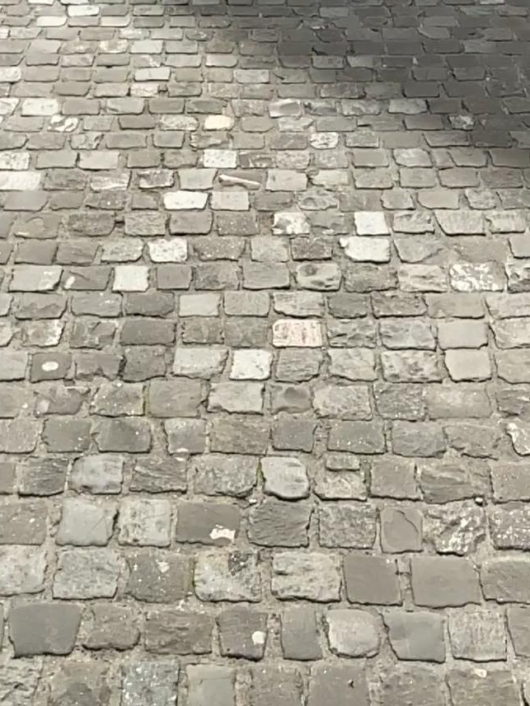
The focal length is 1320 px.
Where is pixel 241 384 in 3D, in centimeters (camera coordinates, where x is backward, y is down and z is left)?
(-245, 5, 4)

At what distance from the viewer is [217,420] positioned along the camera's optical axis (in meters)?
2.36

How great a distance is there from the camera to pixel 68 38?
379 cm

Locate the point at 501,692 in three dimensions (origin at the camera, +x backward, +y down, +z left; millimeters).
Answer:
(-1892, 456, -321)

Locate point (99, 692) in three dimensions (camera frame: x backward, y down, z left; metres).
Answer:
(-1.88, 0.46, 0.23)

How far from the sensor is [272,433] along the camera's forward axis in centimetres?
233

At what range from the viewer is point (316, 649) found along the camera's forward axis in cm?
194

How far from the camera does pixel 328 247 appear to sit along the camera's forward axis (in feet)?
9.32

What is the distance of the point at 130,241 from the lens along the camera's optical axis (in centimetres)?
285

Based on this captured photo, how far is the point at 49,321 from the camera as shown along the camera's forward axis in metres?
2.60

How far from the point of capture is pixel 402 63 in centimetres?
365

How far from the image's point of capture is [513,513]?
2.18 metres
